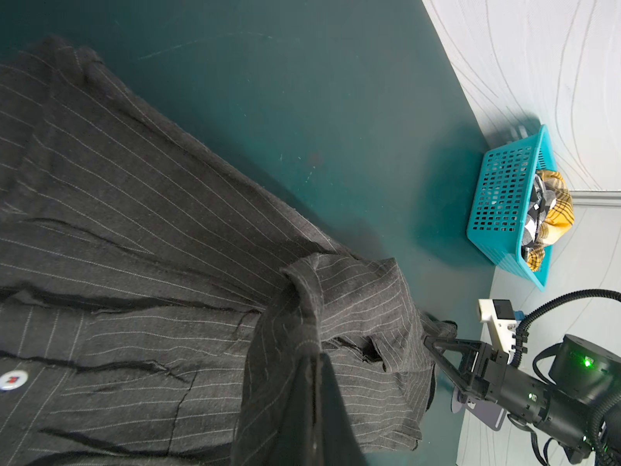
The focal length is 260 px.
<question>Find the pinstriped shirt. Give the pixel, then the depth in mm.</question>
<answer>(124, 241), 176 mm</answer>
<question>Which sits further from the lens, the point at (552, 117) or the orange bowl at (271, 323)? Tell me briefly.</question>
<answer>I can't spot any orange bowl.</answer>
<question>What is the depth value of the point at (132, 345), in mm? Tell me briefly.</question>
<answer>From the viewpoint of this photo, the point at (132, 345) is 186 mm away.</answer>
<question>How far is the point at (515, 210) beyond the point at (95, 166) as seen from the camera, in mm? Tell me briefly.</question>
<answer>The depth of the point at (515, 210) exceeds that of the point at (95, 166) by 324 mm.</answer>
